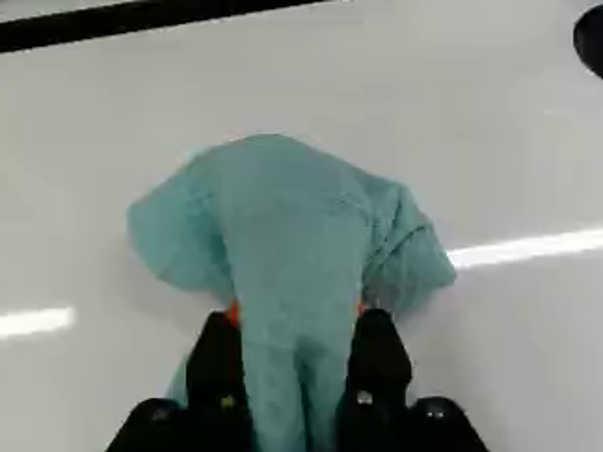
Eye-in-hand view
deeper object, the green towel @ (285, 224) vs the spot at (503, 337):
The spot at (503, 337).
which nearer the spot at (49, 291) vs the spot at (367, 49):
The spot at (49, 291).
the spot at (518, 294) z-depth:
21.1 centimeters.
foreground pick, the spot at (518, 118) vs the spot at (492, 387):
The spot at (492, 387).
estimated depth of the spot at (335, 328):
13.5 centimeters.
